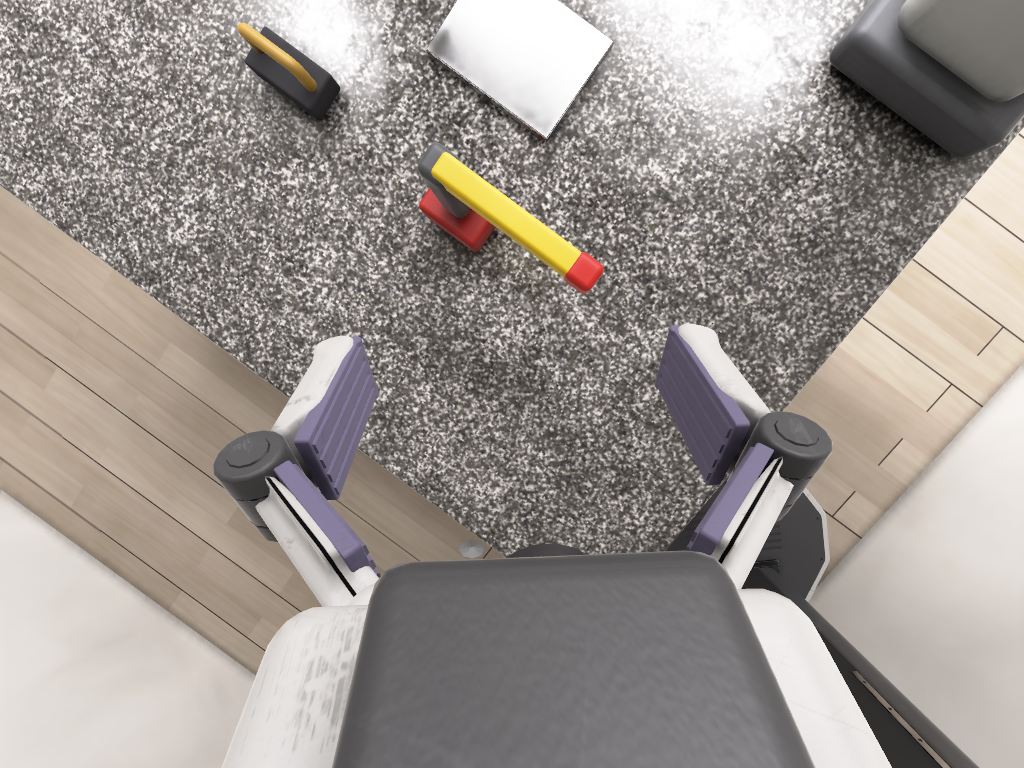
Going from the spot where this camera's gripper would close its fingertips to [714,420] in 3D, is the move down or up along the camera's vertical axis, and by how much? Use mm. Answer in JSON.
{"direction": "down", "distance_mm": 17}

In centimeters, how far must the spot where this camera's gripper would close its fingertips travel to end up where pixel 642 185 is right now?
57.8

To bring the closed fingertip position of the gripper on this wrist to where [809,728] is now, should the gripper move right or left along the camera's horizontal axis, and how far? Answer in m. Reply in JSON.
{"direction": "right", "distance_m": 0.030}

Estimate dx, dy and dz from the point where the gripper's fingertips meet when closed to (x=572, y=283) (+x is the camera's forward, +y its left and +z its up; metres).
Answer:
(0.314, -0.065, 0.103)

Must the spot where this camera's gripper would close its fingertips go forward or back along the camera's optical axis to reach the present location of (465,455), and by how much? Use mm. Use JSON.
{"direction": "forward", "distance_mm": 525}

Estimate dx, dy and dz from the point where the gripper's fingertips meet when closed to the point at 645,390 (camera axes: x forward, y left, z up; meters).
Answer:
(0.495, -0.205, -0.018)

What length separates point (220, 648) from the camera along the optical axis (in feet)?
5.555

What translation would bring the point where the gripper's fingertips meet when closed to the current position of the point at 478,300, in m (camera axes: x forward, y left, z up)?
(0.498, 0.054, 0.122)

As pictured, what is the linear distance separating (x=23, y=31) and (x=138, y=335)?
1.215 m

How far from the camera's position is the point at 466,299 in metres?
0.635

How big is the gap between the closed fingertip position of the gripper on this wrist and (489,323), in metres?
0.509

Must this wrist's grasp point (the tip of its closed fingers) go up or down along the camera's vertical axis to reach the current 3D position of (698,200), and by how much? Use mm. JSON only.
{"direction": "up", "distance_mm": 261}

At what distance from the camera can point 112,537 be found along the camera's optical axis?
1.675 metres

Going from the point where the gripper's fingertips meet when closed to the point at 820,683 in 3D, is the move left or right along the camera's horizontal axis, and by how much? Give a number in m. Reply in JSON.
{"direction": "right", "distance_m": 0.033}

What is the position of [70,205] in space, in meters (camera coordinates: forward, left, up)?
(0.663, 0.718, 0.290)

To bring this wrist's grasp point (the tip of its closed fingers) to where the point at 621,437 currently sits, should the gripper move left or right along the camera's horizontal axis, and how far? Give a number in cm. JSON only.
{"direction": "right", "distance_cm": 17.0}

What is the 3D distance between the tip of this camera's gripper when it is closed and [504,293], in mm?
512

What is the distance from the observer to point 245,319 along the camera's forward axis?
0.663 metres

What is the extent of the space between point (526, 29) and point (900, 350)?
5.228 ft

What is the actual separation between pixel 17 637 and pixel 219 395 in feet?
3.178
